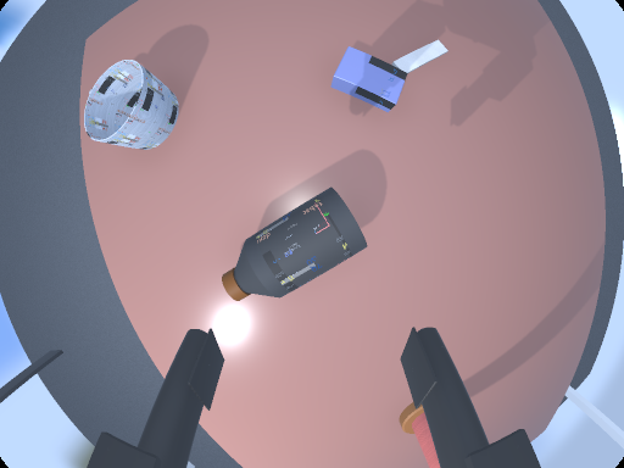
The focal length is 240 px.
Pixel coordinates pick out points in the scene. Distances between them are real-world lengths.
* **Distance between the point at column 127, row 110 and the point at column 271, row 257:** 10.2 inches
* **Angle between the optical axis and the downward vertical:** 9 deg
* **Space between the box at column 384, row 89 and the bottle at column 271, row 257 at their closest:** 4.1 inches
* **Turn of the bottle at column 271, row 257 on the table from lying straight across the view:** 31 deg
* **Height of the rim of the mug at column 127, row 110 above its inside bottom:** 2.9 inches
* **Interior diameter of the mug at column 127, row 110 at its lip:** 3.2 inches
